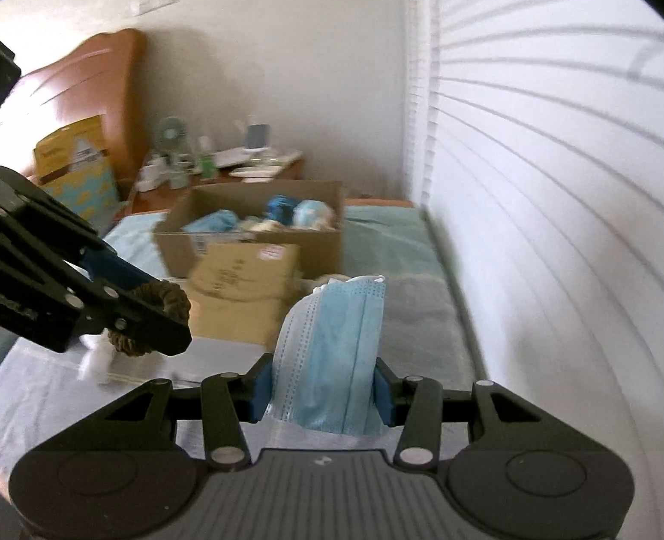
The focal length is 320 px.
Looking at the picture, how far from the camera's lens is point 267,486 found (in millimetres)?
45

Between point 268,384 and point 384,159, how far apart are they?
100.6 cm

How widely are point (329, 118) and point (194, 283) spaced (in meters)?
0.854

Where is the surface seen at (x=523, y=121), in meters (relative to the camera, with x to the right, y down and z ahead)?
(0.142, -0.113, 0.188)

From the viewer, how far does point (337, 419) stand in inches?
4.82

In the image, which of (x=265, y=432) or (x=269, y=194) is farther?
(x=269, y=194)

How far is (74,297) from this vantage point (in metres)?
0.082

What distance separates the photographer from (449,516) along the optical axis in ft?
0.118

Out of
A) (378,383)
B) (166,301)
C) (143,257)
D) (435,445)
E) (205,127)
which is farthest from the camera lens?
(205,127)

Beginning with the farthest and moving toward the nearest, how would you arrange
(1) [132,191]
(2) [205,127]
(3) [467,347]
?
(2) [205,127] > (1) [132,191] > (3) [467,347]

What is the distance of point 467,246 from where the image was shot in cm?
33.5

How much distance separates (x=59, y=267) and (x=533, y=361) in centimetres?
26.2

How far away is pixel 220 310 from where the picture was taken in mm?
233

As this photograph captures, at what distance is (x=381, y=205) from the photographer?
1.704 ft

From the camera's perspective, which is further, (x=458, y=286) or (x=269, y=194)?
(x=269, y=194)

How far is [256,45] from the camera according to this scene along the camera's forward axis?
809mm

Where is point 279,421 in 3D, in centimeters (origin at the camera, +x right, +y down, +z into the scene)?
(-3.9, 11.3, 21.8)

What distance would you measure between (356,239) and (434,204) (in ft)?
0.524

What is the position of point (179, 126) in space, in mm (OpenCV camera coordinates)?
(-426, -413, 767)

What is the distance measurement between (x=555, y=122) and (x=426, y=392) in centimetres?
18.1

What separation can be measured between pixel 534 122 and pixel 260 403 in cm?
23.5

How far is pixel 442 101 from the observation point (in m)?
0.403

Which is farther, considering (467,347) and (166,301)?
(467,347)
